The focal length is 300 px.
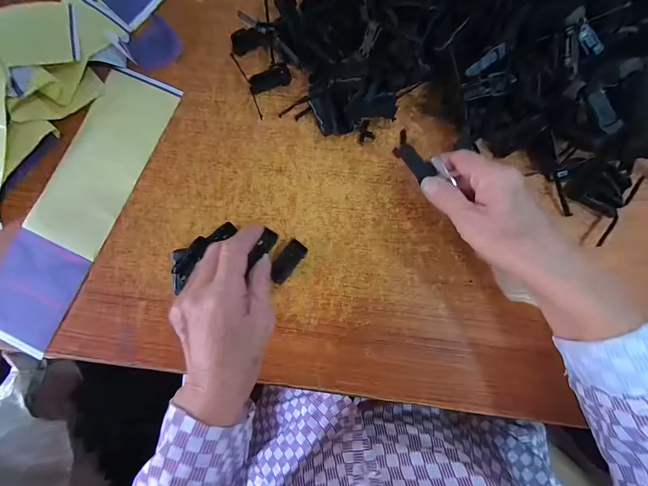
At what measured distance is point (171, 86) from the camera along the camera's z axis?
34.9 cm

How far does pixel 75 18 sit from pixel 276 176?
11.85 inches

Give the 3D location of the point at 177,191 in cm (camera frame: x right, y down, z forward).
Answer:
(-16.3, -5.7, 33.8)

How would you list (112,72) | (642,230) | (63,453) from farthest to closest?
(63,453) > (112,72) > (642,230)

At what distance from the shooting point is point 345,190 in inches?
13.01

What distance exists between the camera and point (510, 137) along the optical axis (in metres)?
0.308

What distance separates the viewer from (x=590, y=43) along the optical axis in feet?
0.908

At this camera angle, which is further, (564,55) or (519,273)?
(564,55)

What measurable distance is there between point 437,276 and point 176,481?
0.278 m

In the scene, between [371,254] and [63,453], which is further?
[63,453]

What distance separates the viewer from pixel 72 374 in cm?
49.9

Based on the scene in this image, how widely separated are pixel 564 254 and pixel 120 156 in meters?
0.450

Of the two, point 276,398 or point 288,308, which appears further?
point 276,398

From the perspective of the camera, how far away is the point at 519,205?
22.3cm

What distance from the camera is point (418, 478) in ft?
0.827

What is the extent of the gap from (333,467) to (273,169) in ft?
0.980

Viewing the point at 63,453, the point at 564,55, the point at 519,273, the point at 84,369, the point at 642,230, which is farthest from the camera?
the point at 84,369

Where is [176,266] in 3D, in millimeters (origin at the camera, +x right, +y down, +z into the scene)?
(-147, 23, 304)

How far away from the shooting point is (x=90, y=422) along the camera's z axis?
1.779ft

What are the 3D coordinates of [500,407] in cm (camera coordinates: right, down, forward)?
(17.4, 16.3, 29.9)

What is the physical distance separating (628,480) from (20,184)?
24.39 inches

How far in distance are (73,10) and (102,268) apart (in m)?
0.306

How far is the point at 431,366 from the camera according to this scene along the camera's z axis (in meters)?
0.305
